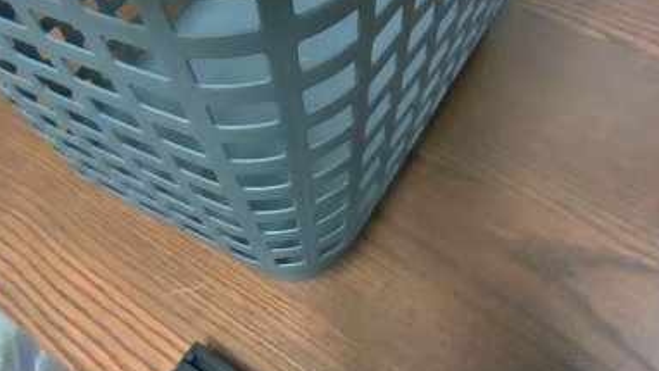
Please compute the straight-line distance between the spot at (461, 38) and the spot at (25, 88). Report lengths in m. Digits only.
0.246
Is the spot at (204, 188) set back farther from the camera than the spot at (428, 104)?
No
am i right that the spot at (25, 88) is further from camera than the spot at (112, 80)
Yes
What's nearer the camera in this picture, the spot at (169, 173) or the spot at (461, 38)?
spot at (169, 173)
